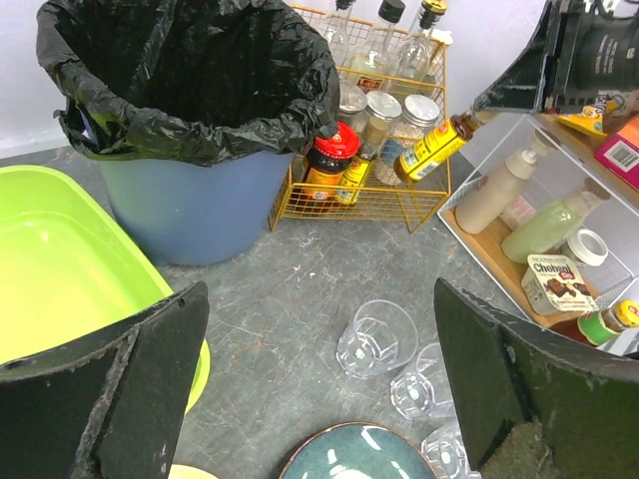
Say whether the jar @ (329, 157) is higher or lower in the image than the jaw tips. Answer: higher
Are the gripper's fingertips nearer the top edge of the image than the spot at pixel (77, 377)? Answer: yes
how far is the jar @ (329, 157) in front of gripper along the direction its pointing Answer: 0.312 meters
